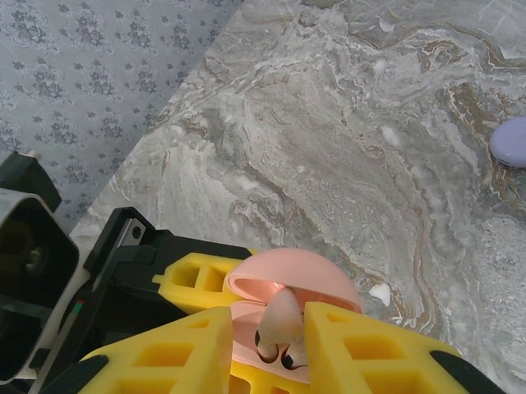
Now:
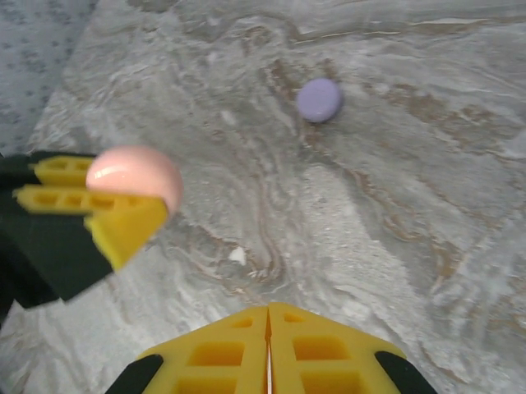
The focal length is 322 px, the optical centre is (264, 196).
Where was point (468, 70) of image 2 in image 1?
out of view
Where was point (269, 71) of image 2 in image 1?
[452, 93]
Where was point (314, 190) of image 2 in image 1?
[496, 246]
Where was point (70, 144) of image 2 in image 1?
[202, 123]
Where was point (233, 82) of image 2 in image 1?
[402, 98]
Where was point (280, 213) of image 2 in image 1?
[445, 261]
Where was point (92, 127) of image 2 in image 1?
[228, 112]
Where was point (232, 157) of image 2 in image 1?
[389, 180]
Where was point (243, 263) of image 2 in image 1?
[387, 303]
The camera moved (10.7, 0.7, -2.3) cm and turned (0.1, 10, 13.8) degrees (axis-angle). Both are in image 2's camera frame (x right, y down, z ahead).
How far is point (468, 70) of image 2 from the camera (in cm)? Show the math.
In image 1: out of view, so can't triangulate
Depth by eye: about 30.6 cm
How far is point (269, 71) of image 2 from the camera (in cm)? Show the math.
In image 1: (452, 93)
Lens distortion: small
Corrected for the turn = (452, 93) rotated by (-0.1, -10, -13.8) degrees = (357, 69)
Shift in x = 357 - 269 = 88 px
Pixels from centre = 357 - 264 = 93 px
Depth = (focal length * move right - pixels from centre * move ahead) / shift = (322 * 10.7 - 93 * (-2.3)) / 88 = (3445.4 - (-213.9)) / 88 = 3659.3 / 88 = 41.6 cm
